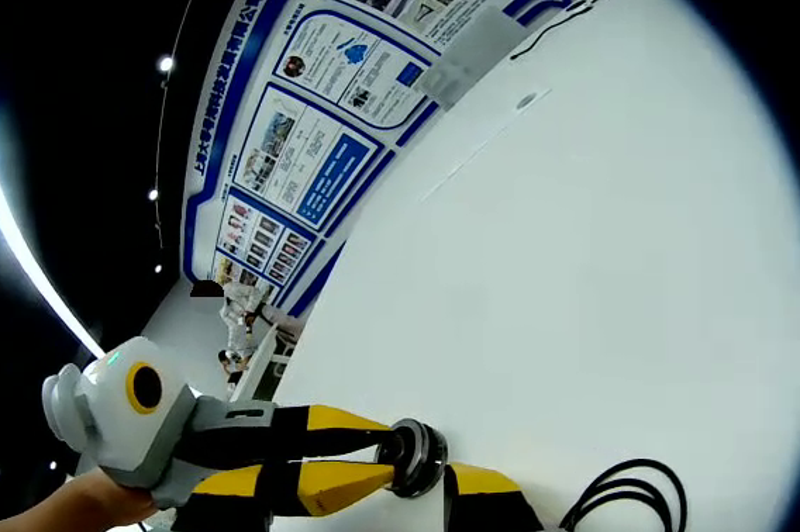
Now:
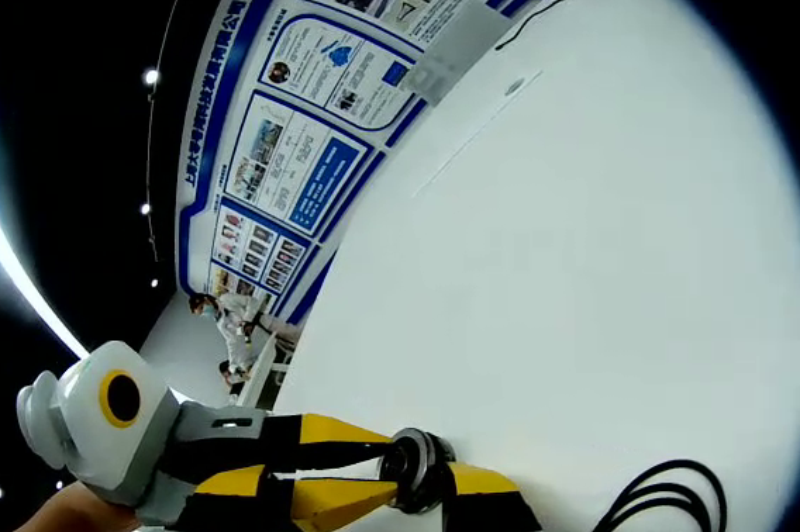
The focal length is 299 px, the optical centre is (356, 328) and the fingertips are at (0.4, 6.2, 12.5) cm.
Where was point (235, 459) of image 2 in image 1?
[247, 446]
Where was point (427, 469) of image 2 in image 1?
[421, 457]
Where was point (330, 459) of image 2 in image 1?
[334, 446]
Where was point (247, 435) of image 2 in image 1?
[258, 424]
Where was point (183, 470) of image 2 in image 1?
[198, 456]
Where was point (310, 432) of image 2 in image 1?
[317, 421]
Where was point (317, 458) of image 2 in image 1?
[322, 445]
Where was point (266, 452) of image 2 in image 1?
[276, 439]
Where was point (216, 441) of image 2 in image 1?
[229, 429]
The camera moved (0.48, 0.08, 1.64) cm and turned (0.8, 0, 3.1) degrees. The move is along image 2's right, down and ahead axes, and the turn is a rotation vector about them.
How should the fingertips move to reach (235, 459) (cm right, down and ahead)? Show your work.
In image 1: (247, 446)
Lens distortion: too large to triangulate
Estimated depth: about 14.3 cm
Right of the camera: about -6.6 cm
Down from the camera: about 7.2 cm
From the fingertips = (right, down, depth) - fingertips = (-6.6, 7.2, 14.3) - (0.4, 6.2, 12.5) = (-7.0, 1.0, 1.8) cm
Between the fingers? no
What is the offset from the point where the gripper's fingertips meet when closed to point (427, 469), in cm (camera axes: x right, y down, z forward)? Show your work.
In image 1: (421, 457)
Lens distortion: too large to triangulate
Estimated depth: about 11.7 cm
Right of the camera: about 3.1 cm
Down from the camera: about 6.1 cm
From the fingertips = (right, down, depth) - fingertips = (3.1, 6.1, 11.7) - (0.4, 6.2, 12.5) = (2.7, -0.1, -0.8) cm
Between the fingers? maybe
